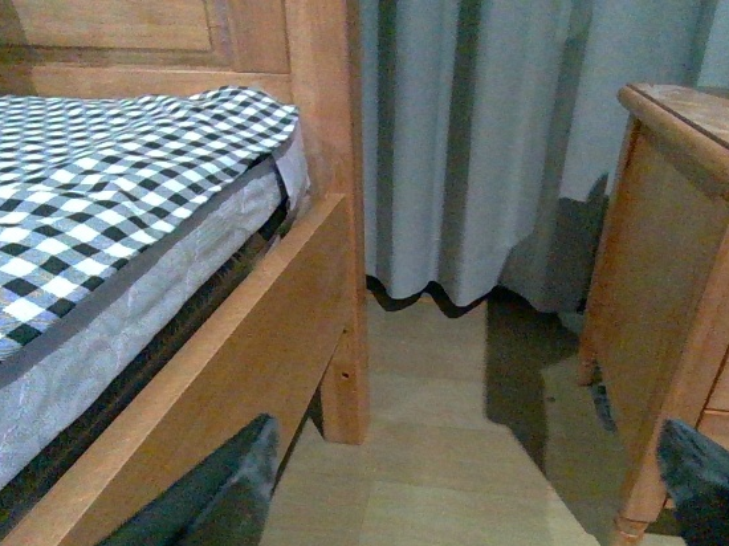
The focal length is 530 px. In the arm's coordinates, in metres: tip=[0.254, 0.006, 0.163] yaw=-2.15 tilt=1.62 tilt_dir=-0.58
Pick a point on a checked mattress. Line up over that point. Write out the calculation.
Checked mattress: at (114, 174)
Spot straight below the gripper: below the picture
Offset right in the picture ≈ -0.182 m
Offset up in the picture ≈ 0.225 m
Picture right, in the arm's axes = (cos(yaw), sin(yaw)) = (cos(-2.15), sin(-2.15)) = (-0.547, -0.837)
Picture up, in the arm's axes = (-sin(yaw), cos(yaw)) = (0.837, -0.547)
Move = offset right * picture right + offset up * picture up = -0.182 * (-0.547, -0.837) + 0.225 * (0.837, -0.547) = (0.288, 0.029) m
Target = tip + move = (0.254, 0.006) + (0.288, 0.029) = (0.542, 0.035) m
Distance to move = sqrt(0.288^2 + 0.029^2) = 0.289 m
Lined up to begin with (within 0.02 m)? 0.289 >= 0.02, so no
